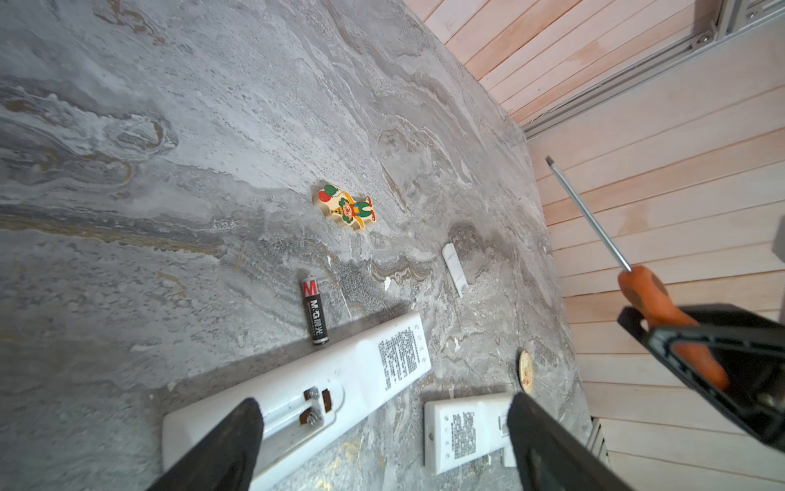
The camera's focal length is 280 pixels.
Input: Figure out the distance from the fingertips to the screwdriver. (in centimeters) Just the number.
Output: 21.0
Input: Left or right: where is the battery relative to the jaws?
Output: left
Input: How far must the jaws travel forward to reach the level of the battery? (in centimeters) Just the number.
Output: 8.7
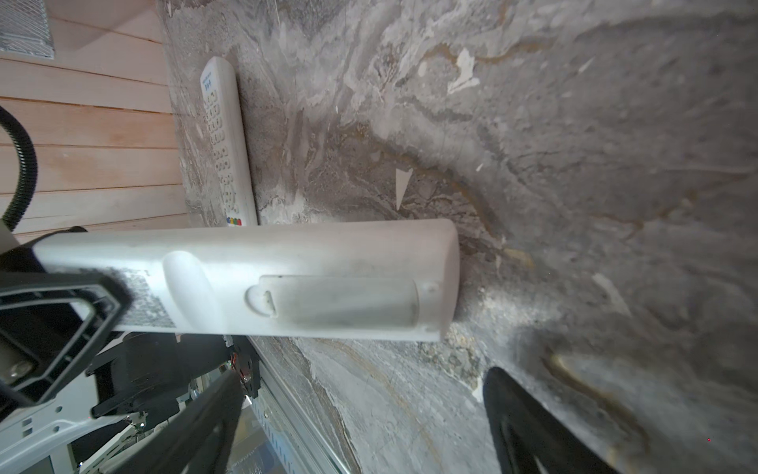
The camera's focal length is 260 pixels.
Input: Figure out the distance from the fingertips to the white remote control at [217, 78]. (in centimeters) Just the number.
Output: 25.3
